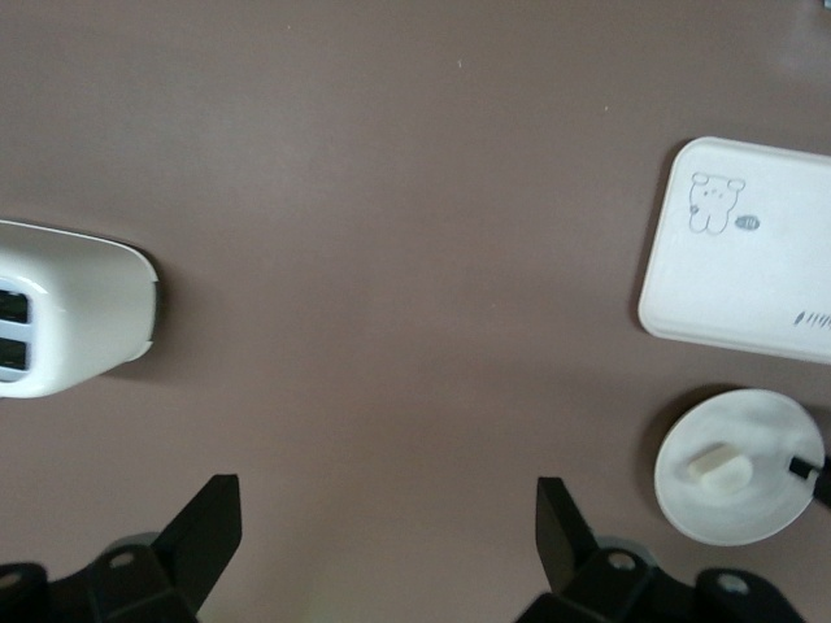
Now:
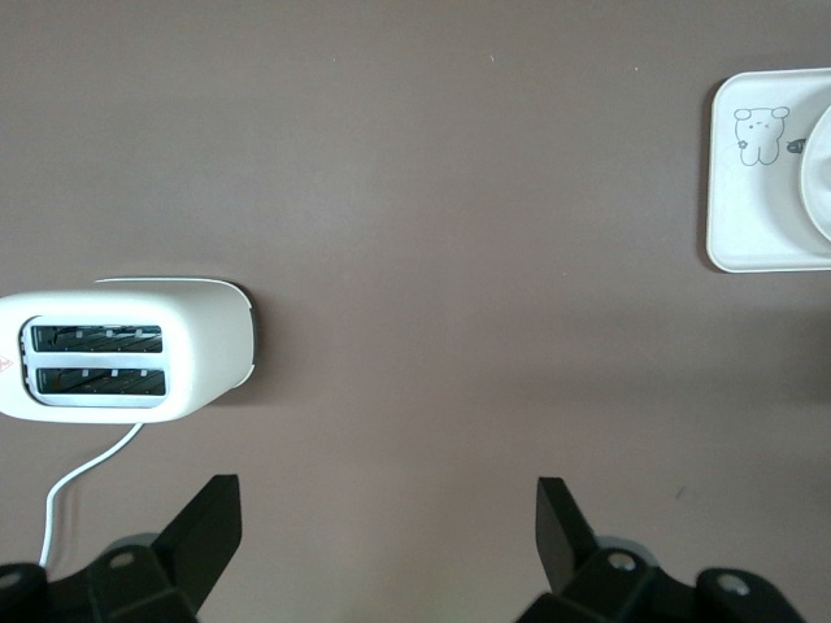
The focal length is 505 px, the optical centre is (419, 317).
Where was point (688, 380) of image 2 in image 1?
[595, 433]
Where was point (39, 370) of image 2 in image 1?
out of view
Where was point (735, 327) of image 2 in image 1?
[650, 389]
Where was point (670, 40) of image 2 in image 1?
[645, 86]
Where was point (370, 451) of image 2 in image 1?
[263, 448]
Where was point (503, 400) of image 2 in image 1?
[408, 421]
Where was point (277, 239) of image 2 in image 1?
[196, 211]
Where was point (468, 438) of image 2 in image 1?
[366, 452]
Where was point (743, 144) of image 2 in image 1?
[694, 209]
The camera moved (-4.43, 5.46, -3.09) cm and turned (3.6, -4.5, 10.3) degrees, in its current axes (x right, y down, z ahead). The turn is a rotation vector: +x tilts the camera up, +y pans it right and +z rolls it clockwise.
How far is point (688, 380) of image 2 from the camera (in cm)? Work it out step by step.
Match in image 1: (595, 433)
Lens distortion: small
Without the rotation = (595, 433) rotated by (-3.6, 4.5, -10.3) degrees = (666, 432)
Shift in y = 432 - 380 = 52 px
Pixels from centre = 432 - 317 = 115 px
Depth = (focal length * move down - pixels from centre * move ahead) / shift = (505 * 5.46 - 115 * (-3.09)) / 52 = (2757.3 - (-355.35)) / 52 = 3112.65 / 52 = 59.9 cm
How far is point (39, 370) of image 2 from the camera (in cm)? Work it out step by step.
Match in image 1: out of view, so can't triangulate
Estimated depth ~ 48.7 cm
